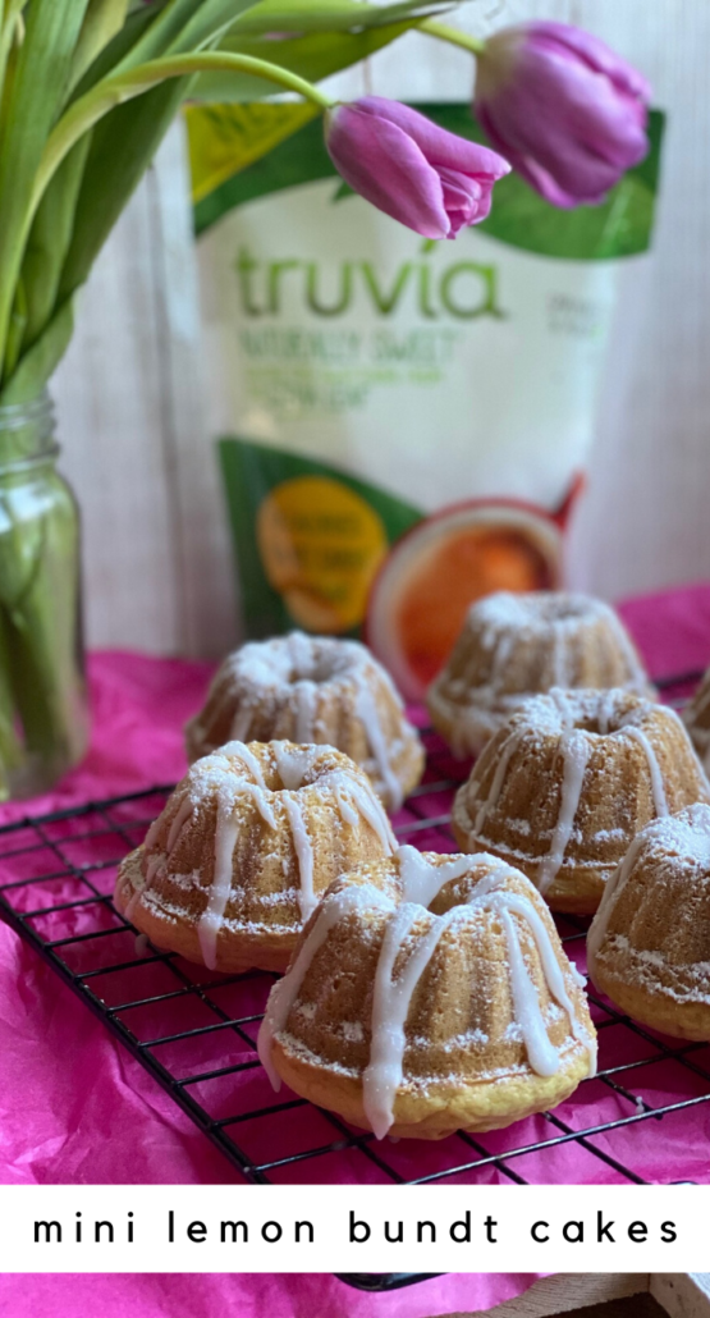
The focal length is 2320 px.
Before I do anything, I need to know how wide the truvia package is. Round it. Approximately 17 cm.
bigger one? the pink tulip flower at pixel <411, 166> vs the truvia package The truvia package.
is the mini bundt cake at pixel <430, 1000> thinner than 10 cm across Yes.
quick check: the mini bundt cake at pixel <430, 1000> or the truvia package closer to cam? The mini bundt cake.
